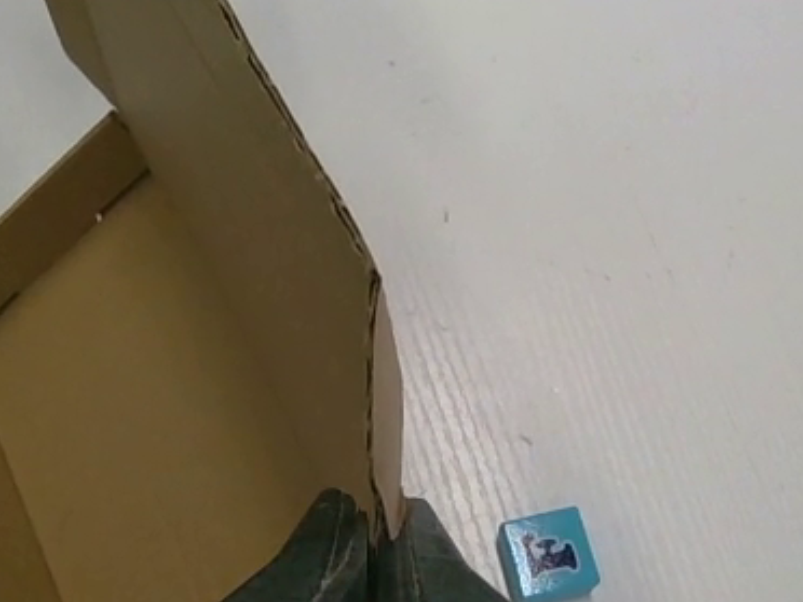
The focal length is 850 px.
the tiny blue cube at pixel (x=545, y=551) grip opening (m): 0.03
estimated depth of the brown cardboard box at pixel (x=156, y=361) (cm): 33
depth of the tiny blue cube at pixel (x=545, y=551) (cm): 30
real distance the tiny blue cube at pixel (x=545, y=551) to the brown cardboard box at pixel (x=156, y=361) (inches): 6
